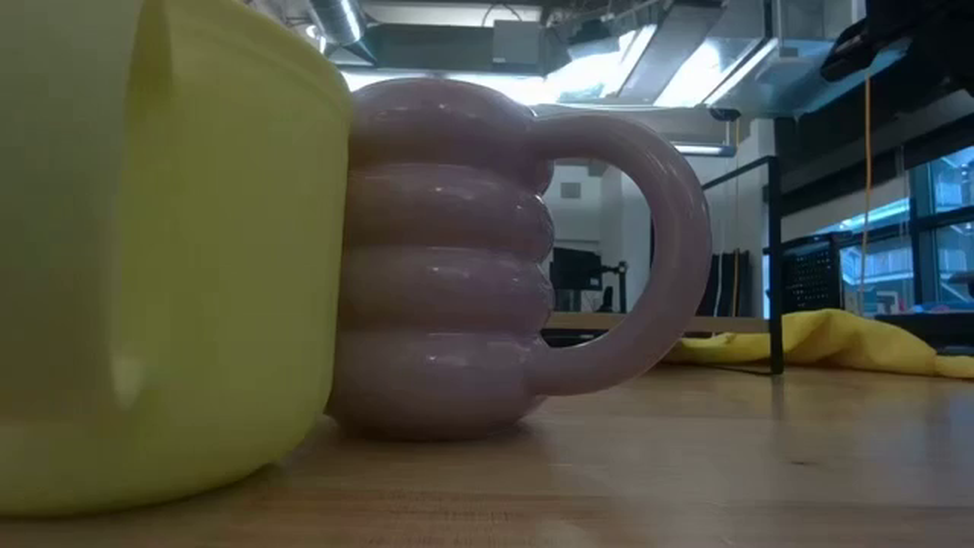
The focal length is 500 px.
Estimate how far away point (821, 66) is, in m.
0.443
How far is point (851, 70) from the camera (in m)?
0.424
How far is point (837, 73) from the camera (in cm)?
43.5
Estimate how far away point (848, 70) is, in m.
0.426
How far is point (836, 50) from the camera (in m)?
0.446
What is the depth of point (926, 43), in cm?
37.2
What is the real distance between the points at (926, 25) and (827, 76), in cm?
7.7
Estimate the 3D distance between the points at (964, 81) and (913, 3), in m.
0.071
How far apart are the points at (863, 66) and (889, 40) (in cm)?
2.3
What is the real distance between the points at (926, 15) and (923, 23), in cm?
2.5
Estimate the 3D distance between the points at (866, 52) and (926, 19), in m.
0.054
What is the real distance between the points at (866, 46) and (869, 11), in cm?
5.5
